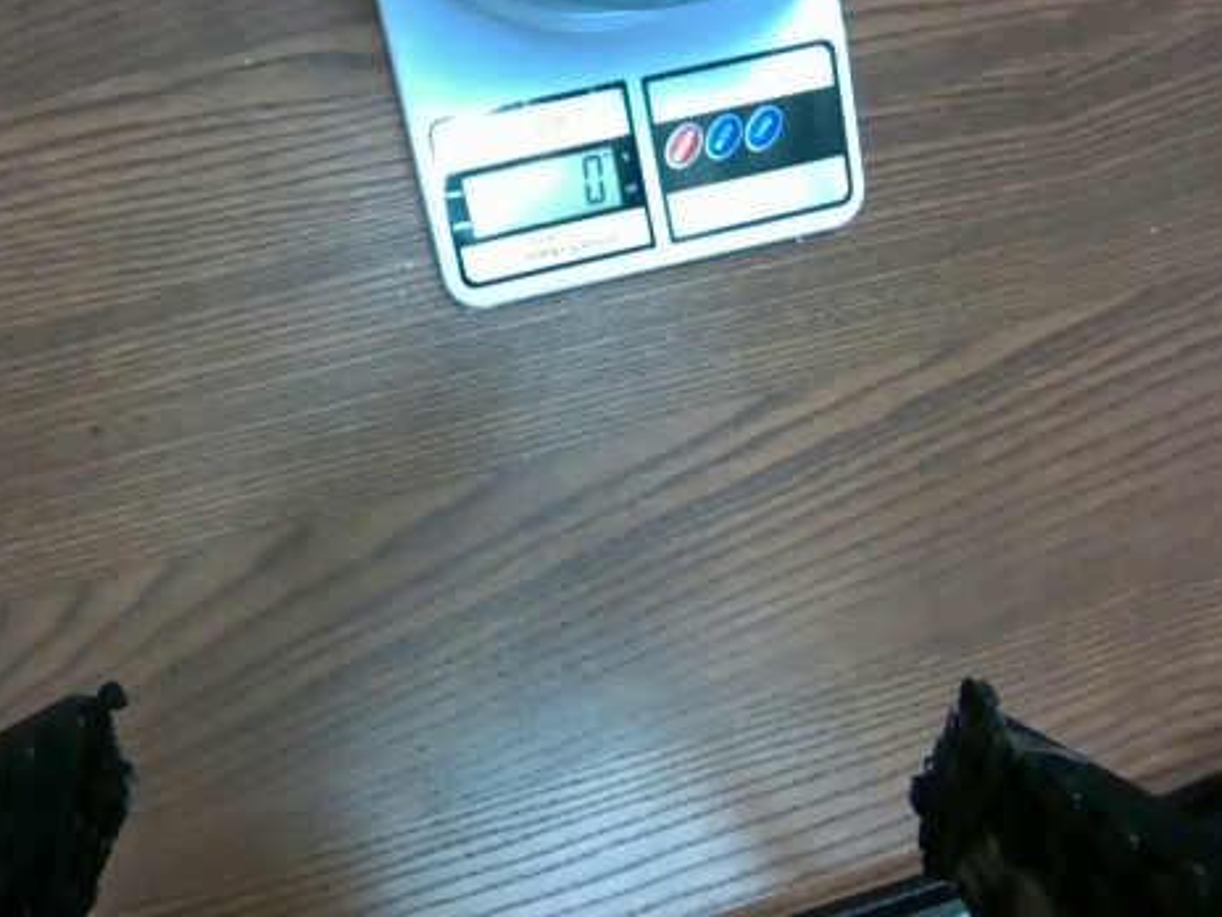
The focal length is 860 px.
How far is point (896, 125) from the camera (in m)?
0.317
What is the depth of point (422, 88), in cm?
28.0
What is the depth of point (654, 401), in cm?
31.8
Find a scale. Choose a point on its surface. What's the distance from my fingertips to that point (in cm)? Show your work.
Where the fingertips would meet: at (534, 746), depth: about 9.5 cm
Scale: at (636, 143), depth: about 29.0 cm
Forward = object depth - fingertip depth = 29.0 - 9.5 = 19.5 cm
Right of the fingertips: about 3.2 cm
Down from the fingertips: about -13.6 cm
Straight-line distance = sqrt(forward^2 + right^2 + down^2) = sqrt(19.5^2 + 3.2^2 + (-13.6)^2) = 24.0 cm
